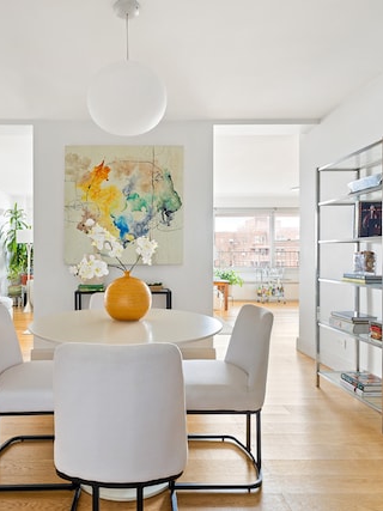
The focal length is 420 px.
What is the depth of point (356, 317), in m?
2.99
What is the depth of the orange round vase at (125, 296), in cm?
207.4
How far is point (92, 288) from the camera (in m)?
4.07
